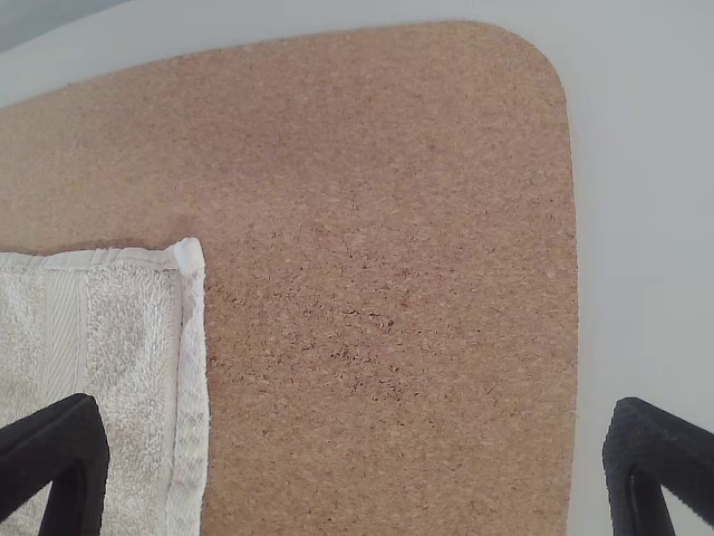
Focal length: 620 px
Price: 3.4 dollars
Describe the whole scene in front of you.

I'm looking down at a brown, speckled mat with rounded corners lying on a pale, plain surface. A white towel covers part of the mat on the left side. The dark fingers of my gripper show at the lower left and lower right edges.

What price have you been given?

The price I've been given is 3.4 dollars.

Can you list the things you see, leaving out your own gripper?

A towel, a brown mat, a pale surface

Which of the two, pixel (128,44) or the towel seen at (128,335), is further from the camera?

Pixel (128,44).

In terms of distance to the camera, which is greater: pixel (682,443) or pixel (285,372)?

Pixel (285,372).

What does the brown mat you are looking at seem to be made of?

It looks like it's made of cork.

